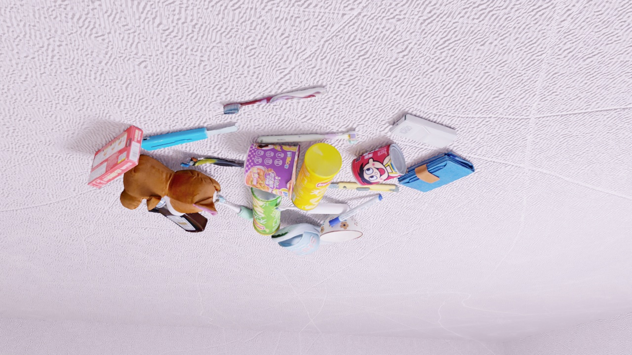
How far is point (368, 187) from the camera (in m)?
1.043
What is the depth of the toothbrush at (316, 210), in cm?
107.2
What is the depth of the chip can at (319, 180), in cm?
93.6
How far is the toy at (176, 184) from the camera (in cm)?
95.0
